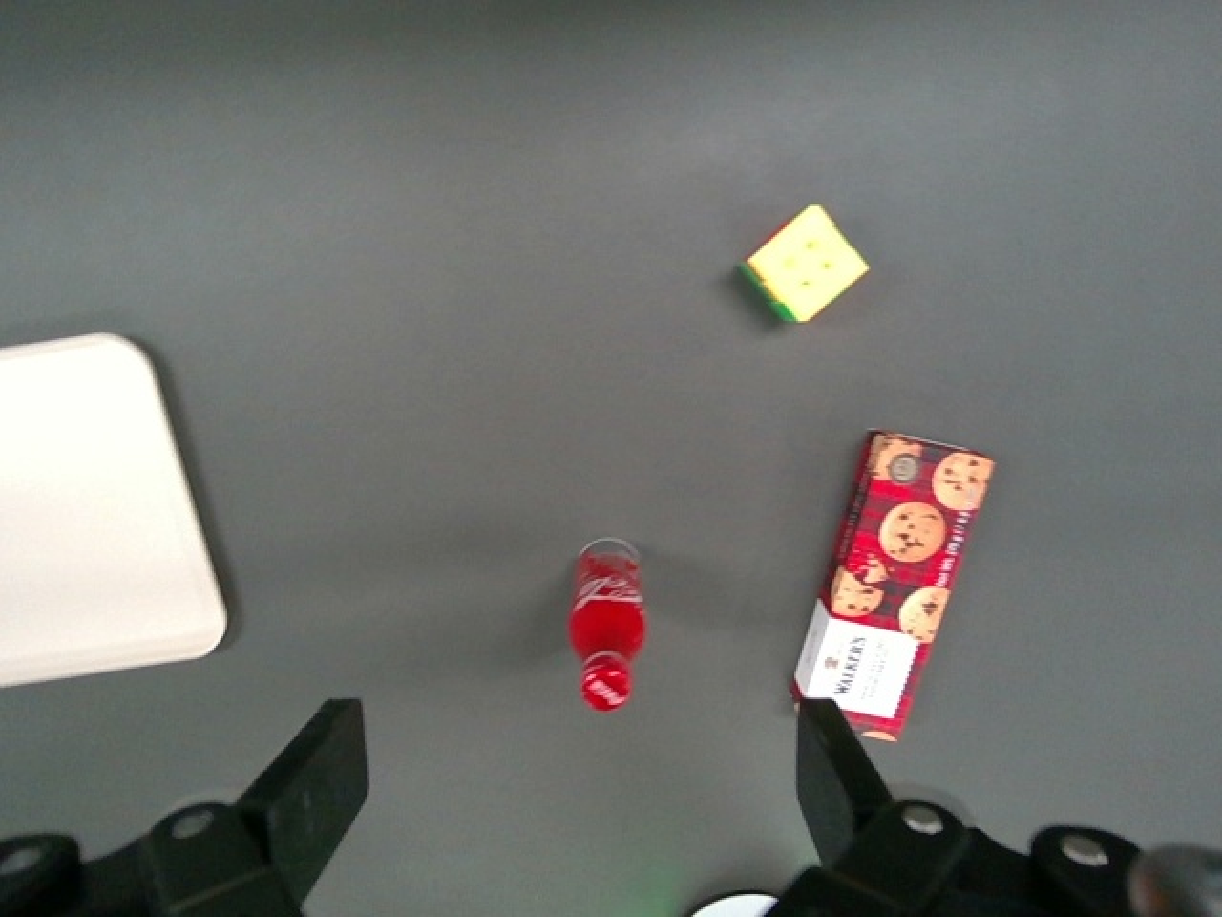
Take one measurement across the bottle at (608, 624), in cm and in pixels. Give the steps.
Real span ~ 4.9 cm
Endpoints: (569, 624), (644, 624)
Span in pixels = 644 - 569 = 75 px
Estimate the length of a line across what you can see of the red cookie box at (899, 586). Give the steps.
Real span ~ 9.1 cm
Endpoints: (833, 564), (946, 602)
Span in pixels = sqrt((946 - 833)**2 + (602 - 564)**2) = 119 px
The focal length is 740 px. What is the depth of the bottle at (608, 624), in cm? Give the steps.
Distance = focal length * real span / span in pixels = 740 * 4.9 / 75 = 48.3 cm
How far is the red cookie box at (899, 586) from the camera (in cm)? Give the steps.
Distance = focal length * real span / span in pixels = 740 * 9.1 / 119 = 56.6 cm
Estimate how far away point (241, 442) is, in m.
0.576
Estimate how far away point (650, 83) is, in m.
0.518
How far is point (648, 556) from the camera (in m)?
0.597
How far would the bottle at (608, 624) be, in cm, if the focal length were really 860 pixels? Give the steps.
Distance = focal length * real span / span in pixels = 860 * 4.9 / 75 = 56.2 cm
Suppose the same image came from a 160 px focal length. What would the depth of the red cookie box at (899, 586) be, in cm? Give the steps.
Distance = focal length * real span / span in pixels = 160 * 9.1 / 119 = 12.2 cm
